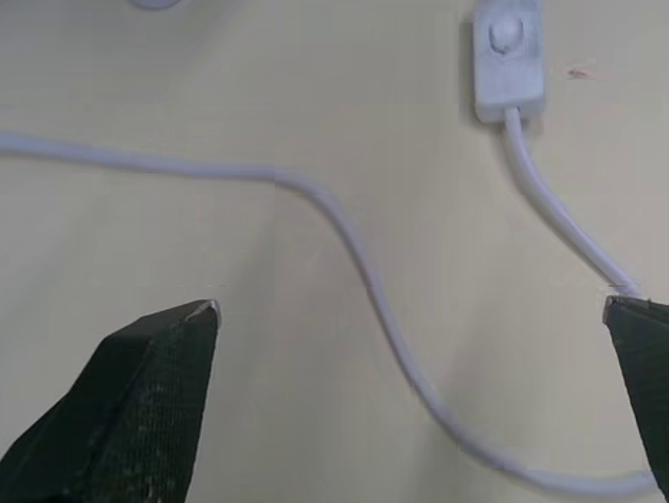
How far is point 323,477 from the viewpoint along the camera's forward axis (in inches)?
6.28

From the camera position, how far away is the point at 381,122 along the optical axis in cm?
22.3

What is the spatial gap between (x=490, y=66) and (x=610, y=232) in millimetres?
79

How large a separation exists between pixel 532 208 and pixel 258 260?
0.100 metres

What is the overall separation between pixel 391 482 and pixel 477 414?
0.033 m

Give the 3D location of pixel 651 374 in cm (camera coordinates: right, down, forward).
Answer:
(4.9, 1.9, 8.3)

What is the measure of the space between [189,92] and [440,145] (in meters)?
0.103

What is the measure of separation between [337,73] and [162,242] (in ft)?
0.326

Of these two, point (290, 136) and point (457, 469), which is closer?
point (457, 469)

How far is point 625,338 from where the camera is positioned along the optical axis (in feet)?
0.303

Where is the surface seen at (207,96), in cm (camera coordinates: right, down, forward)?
(-5.1, -6.2, 23.2)

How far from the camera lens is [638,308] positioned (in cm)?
8.9

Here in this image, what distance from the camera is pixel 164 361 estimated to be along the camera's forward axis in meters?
0.079

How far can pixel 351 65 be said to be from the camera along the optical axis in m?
0.237

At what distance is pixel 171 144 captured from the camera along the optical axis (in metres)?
0.221

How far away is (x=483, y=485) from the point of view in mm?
159

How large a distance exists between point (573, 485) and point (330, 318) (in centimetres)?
8.8

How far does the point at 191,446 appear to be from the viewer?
88 millimetres

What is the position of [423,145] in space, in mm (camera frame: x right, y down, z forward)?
(34, -41, 217)

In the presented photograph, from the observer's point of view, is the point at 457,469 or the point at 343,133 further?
the point at 343,133

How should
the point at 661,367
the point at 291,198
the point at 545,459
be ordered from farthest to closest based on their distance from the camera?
the point at 291,198 > the point at 545,459 > the point at 661,367

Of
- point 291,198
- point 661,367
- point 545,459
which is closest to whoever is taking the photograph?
point 661,367

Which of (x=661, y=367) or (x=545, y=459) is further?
(x=545, y=459)
